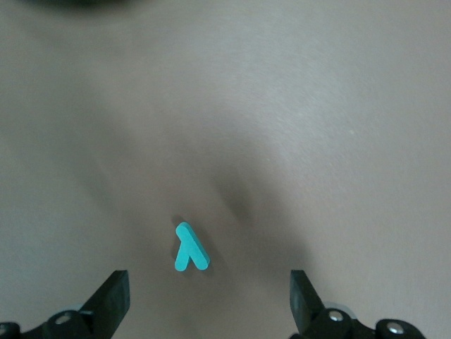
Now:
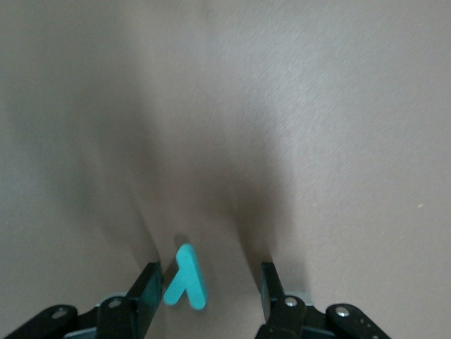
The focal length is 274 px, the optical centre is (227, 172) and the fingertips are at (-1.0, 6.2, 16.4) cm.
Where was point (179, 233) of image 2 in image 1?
[173, 212]
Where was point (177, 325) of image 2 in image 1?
[190, 284]
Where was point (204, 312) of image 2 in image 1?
[209, 270]
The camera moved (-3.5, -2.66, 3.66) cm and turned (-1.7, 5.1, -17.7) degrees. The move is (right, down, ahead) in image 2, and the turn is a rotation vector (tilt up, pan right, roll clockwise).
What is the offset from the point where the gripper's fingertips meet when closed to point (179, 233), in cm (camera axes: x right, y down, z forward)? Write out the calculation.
Match in image 1: (173, 212)
Lens distortion: small
With the camera's turn undone = (173, 212) rotated by (1.7, -5.1, 17.7) degrees = (139, 182)
Disparity in y = 182 - 233 = -51 px
Pixels from centre = 182 - 172 = 10 px
Depth = (focal length * move down - pixels from centre * move ahead) / disparity = (274 * (-2.66) - 10 * 3.66) / (-51) = (-728.84 - 36.6) / (-51) = -765.44 / (-51) = 15.0 cm
Right of the camera = (x - centre x) * depth / focal length = (179 - 227) * 15.0 / 274 = -2.6 cm
Down from the camera = (y - centre y) * depth / focal length = (233 - 172) * 15.0 / 274 = 3.3 cm
From the fingertips = (right, down, depth) - fingertips = (-2.6, 3.3, 15.0) - (-1.0, 6.2, 16.4) = (-1.6, -2.9, -1.4) cm
Would closing now pinch that exact spot? no
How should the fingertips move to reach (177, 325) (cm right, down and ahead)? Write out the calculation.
Match in image 1: (190, 284)
Lens distortion: small
With the camera's turn undone = (190, 284) rotated by (1.7, -5.1, 17.7) degrees = (134, 257)
Disparity in y = 257 - 325 = -68 px
Pixels from centre = 257 - 172 = 85 px
Depth = (focal length * move down - pixels from centre * move ahead) / disparity = (274 * (-2.66) - 85 * 3.66) / (-68) = (-728.84 - 311.1) / (-68) = -1039.94 / (-68) = 15.3 cm
Right of the camera = (x - centre x) * depth / focal length = (177 - 227) * 15.3 / 274 = -2.8 cm
Down from the camera = (y - centre y) * depth / focal length = (325 - 172) * 15.3 / 274 = 8.5 cm
From the fingertips = (right, down, depth) - fingertips = (-2.8, 8.5, 15.3) - (-1.0, 6.2, 16.4) = (-1.8, 2.3, -1.1) cm
Would closing now pinch that exact spot? no
